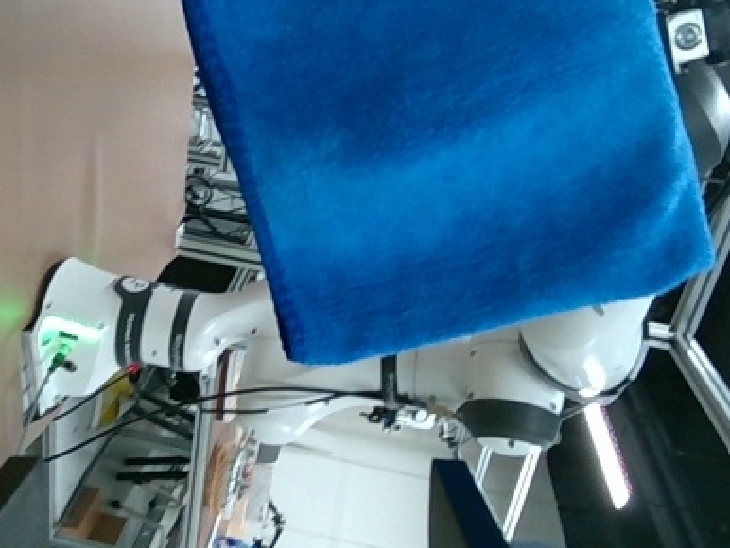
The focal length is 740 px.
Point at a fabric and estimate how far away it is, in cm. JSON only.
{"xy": [426, 40], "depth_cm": 24.1}
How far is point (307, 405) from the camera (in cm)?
93.8
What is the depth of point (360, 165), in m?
0.247
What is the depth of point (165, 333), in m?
1.004
